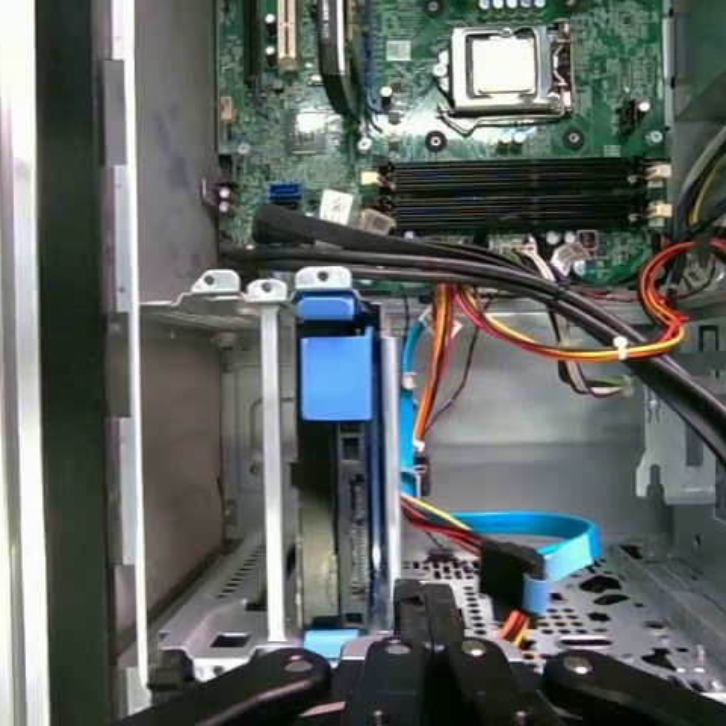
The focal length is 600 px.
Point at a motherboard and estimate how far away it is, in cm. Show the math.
Location: (487, 121)
Endpoints: (220, 142), (664, 142)
Size in pixels = 664 - 220 = 444 px
Actual size: about 24.1 cm
Distance = focal length * actual size / size in pixels = 600 * 24.1 / 444 = 32.6 cm
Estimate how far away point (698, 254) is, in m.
0.282
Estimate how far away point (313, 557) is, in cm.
19.0
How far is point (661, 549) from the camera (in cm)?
33.4
